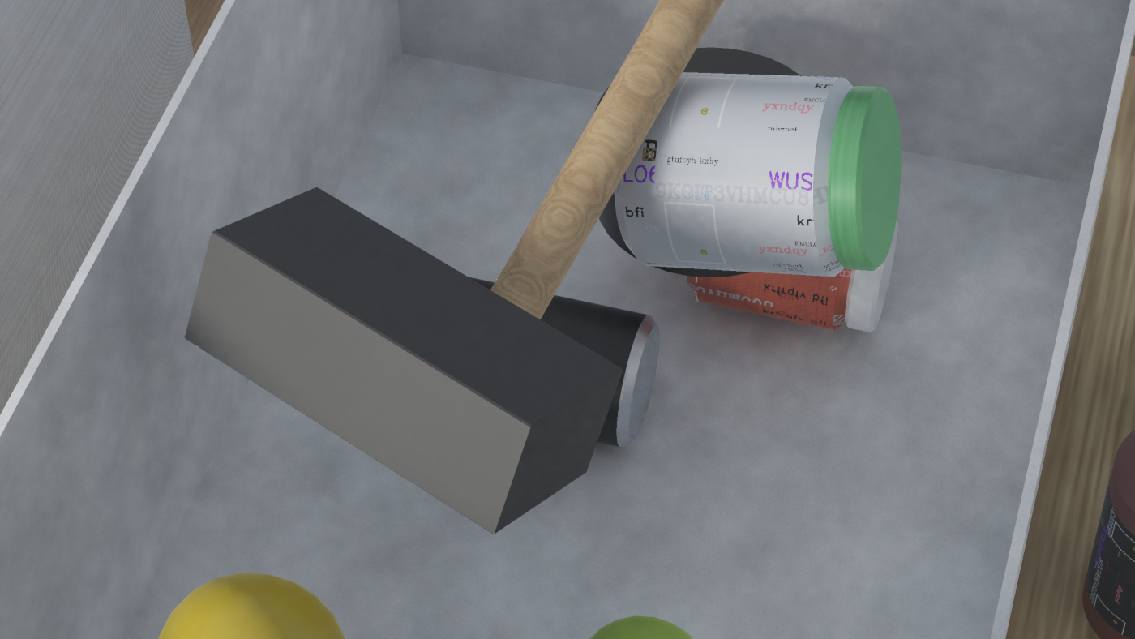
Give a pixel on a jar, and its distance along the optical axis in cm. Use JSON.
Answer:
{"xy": [765, 177], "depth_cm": 113.0}

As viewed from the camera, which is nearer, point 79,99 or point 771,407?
point 771,407

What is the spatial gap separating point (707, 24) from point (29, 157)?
1.607 ft

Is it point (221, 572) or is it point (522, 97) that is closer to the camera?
point (221, 572)

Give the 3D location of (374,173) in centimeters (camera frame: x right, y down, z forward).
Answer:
(-10.5, -7.9, 140.7)

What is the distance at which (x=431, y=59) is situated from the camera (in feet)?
4.797

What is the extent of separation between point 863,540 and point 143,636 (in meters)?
0.345

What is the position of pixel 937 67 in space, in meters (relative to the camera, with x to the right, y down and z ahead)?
(0.194, -0.132, 1.357)

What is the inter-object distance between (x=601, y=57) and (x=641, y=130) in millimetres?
295

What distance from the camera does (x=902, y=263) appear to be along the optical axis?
1.359m

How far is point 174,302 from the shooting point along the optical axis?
3.888ft

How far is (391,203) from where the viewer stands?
1392 mm

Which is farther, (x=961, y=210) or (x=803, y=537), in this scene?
(x=961, y=210)

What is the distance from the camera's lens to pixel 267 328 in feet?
3.510

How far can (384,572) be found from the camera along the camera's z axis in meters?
1.239

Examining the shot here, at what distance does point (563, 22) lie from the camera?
4.628ft

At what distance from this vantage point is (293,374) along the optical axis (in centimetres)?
107.0

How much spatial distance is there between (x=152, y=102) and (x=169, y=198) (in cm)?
50.9
